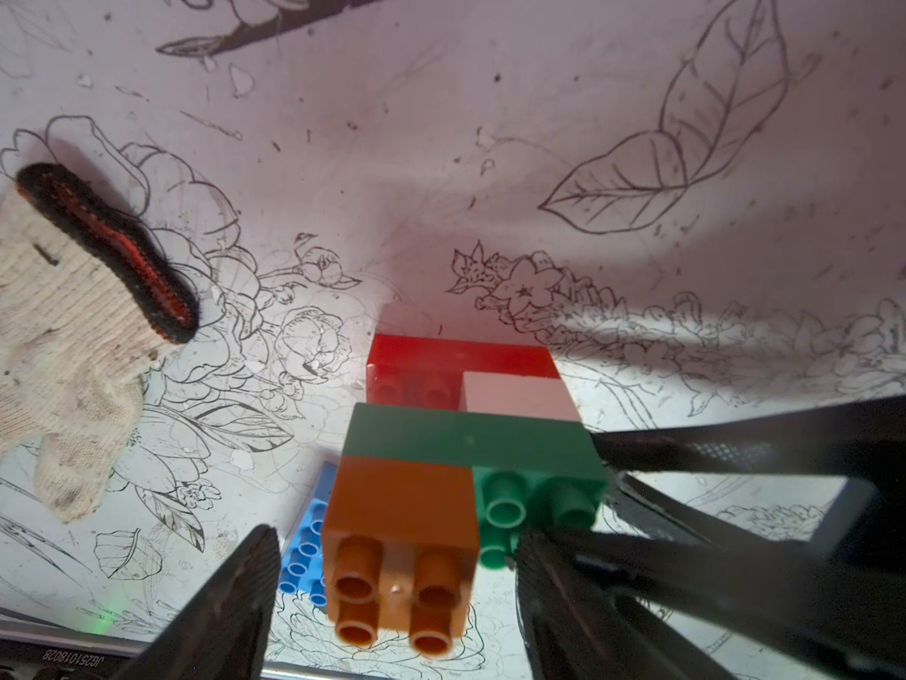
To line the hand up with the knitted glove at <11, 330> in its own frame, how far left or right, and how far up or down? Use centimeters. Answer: 14.6 centimeters to the left, 2.5 centimeters up
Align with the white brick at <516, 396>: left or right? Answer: right
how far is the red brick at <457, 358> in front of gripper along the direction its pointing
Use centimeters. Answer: 5.0 centimeters
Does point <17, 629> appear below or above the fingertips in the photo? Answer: below
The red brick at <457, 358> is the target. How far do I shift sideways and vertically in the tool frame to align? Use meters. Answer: 0.019 meters to the right, 0.022 meters up
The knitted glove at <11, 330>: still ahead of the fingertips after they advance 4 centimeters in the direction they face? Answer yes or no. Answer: yes
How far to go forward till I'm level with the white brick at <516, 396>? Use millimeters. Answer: 30 millimeters
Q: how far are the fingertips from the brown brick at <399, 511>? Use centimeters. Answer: 2.3 centimeters
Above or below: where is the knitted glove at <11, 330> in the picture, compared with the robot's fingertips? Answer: above
